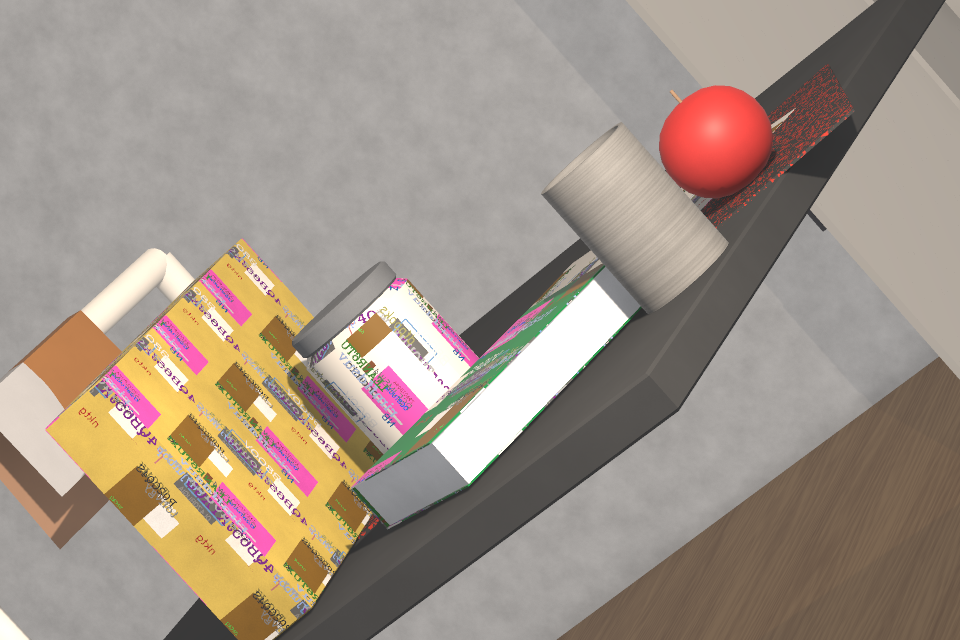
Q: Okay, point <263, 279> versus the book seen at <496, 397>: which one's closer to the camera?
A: book seen at <496, 397>
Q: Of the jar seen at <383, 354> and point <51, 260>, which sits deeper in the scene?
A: point <51, 260>
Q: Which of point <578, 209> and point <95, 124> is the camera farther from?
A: point <95, 124>
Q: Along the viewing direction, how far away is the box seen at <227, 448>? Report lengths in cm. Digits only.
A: 195
